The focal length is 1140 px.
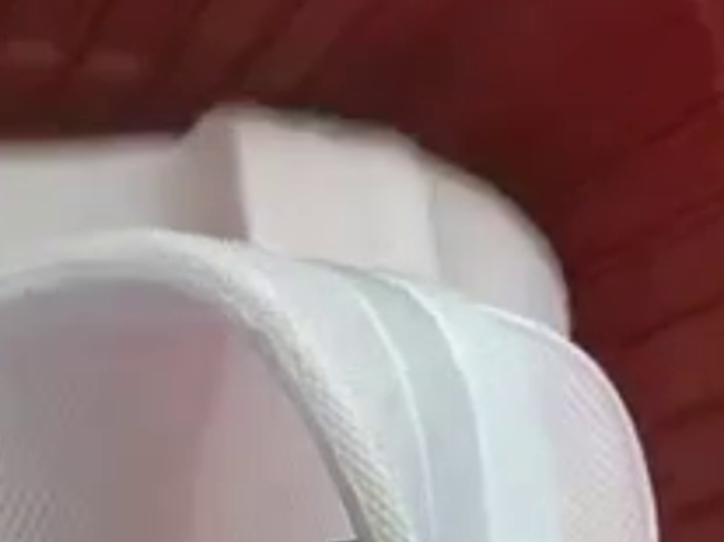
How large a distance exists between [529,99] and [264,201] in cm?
14.6

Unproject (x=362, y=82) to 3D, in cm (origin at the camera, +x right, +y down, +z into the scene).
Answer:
(-0.1, -7.4, 46.6)

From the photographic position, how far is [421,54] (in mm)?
453

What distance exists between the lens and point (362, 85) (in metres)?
0.468

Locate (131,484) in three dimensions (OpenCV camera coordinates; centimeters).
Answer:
(-2.7, 2.5, 13.0)

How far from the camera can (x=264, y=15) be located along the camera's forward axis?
413 mm

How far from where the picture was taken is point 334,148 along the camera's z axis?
37.2 cm

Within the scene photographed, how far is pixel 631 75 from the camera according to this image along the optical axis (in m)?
0.415

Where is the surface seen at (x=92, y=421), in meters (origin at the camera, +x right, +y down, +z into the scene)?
(-0.032, 0.018, 0.130)

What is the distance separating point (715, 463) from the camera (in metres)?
0.379

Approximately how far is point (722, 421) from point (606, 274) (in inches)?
2.82

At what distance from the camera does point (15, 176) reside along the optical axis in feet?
1.204

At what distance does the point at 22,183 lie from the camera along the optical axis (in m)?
0.366

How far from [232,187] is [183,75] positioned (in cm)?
10.4

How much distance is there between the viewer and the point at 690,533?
1.263 feet
